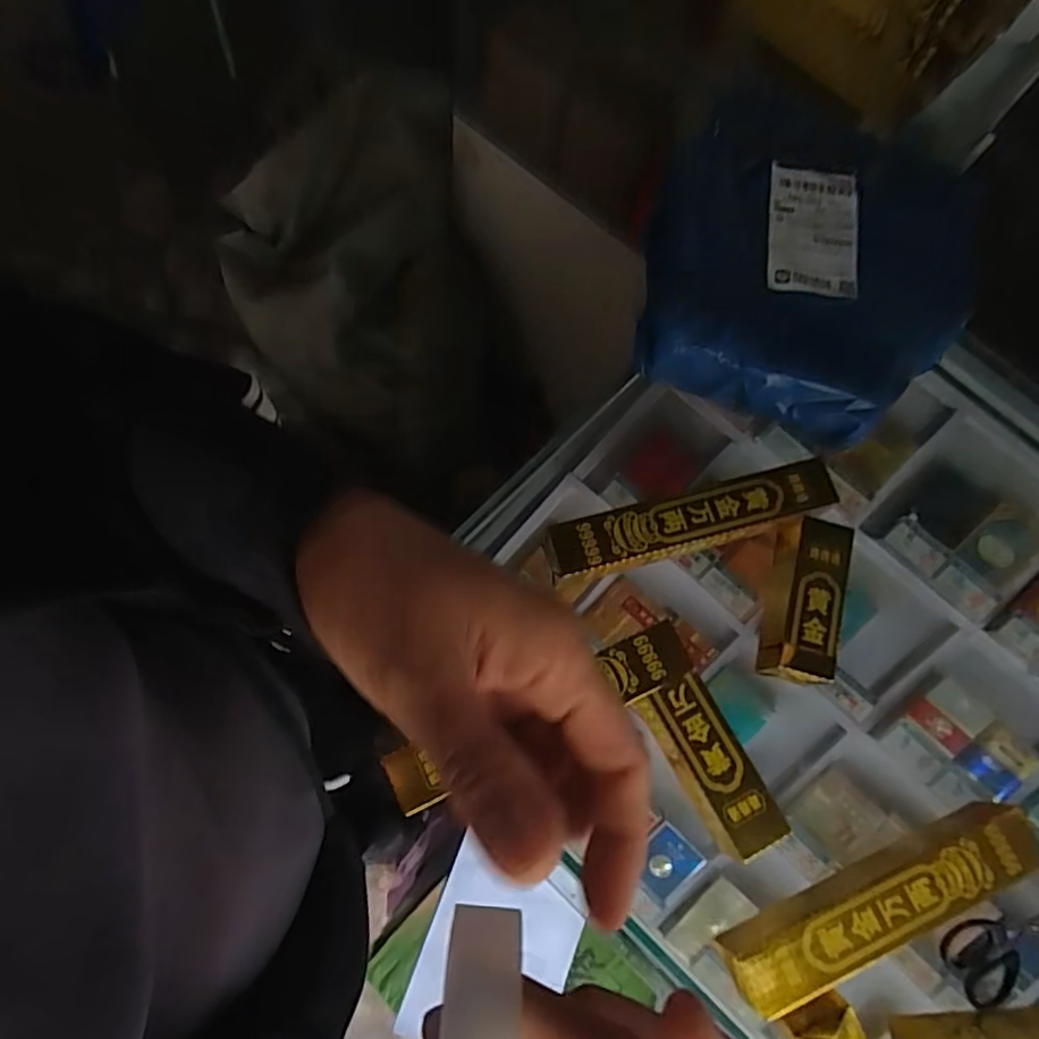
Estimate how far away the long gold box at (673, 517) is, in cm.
52.8
